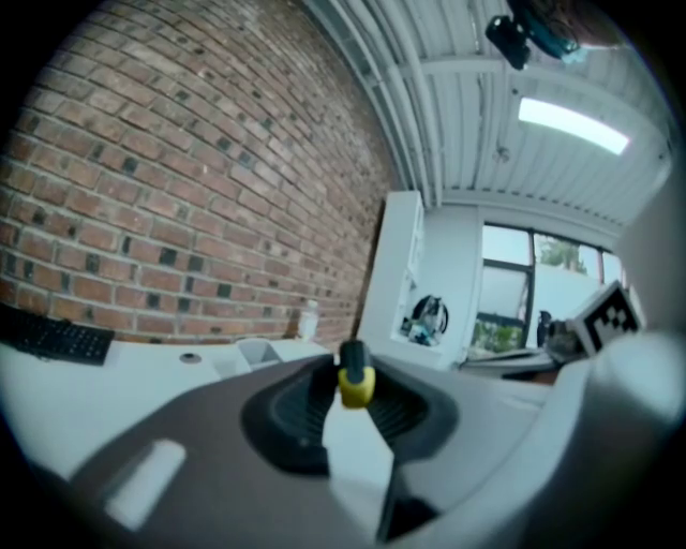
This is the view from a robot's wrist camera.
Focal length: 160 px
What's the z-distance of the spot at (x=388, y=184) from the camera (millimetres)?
1387 millimetres
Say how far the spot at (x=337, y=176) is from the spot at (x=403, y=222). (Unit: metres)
0.627 metres
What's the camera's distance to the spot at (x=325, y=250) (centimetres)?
79.2 centimetres
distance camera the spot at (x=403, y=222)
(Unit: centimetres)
114.6 centimetres
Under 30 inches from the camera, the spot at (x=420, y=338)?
No
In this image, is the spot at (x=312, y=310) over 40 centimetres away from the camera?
Yes
